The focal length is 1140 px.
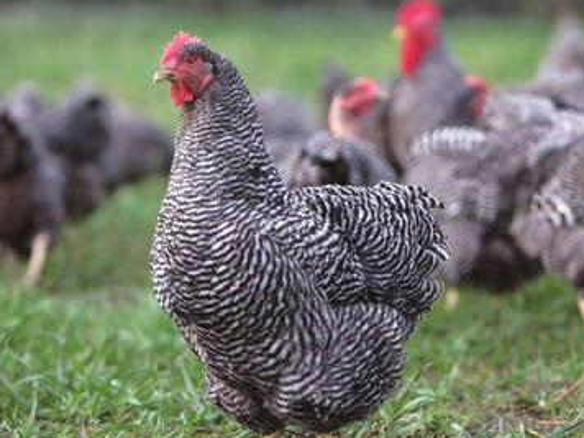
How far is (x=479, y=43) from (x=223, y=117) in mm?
14715

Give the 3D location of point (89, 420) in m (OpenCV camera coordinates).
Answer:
(-0.79, 0.79, 4.57)

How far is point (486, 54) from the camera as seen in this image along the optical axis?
1637 cm

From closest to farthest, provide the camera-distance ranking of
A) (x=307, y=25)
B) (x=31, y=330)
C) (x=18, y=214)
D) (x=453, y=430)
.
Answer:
(x=453, y=430)
(x=31, y=330)
(x=18, y=214)
(x=307, y=25)

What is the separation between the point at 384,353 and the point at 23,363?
2.10m

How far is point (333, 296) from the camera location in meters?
3.64

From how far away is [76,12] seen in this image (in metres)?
20.9

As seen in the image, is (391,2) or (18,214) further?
(391,2)

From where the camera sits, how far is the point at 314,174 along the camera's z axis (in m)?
5.25

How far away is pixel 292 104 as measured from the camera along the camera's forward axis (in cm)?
772

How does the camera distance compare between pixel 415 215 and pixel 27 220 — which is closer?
pixel 415 215

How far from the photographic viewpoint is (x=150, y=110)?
13.5m

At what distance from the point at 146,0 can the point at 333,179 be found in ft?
53.1

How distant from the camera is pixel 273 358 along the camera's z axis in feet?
11.5

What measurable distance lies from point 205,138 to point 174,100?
149 millimetres

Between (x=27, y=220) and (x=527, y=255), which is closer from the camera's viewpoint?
(x=527, y=255)

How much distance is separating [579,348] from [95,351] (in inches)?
93.3

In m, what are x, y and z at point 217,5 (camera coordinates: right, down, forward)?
(-1.35, -3.86, 20.85)

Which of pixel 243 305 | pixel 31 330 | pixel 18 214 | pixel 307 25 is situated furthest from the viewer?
pixel 307 25

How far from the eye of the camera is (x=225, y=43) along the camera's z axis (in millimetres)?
17622

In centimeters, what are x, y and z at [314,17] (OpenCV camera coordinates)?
(41, -369, 2094)

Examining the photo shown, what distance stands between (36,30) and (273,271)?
17005mm

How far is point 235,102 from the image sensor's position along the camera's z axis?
140 inches
